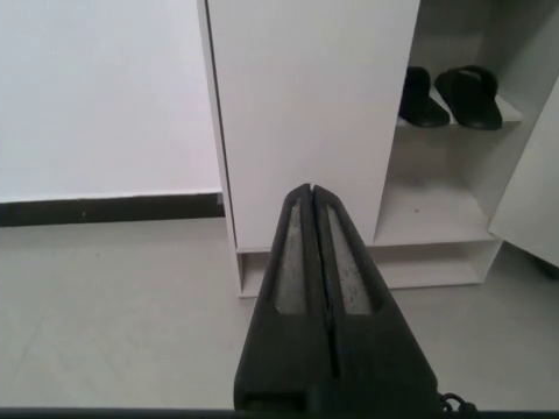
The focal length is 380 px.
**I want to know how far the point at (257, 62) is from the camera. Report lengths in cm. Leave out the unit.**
38.4

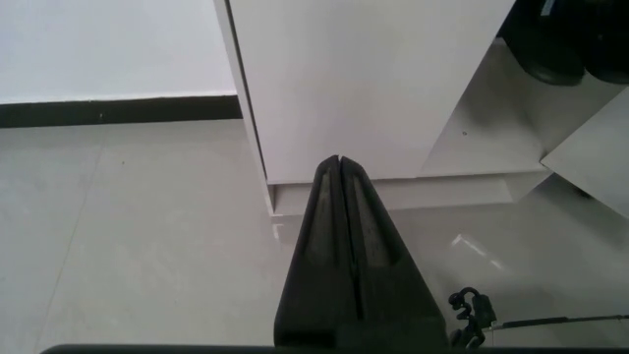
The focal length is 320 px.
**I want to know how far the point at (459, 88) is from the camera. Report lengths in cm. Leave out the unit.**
29.6

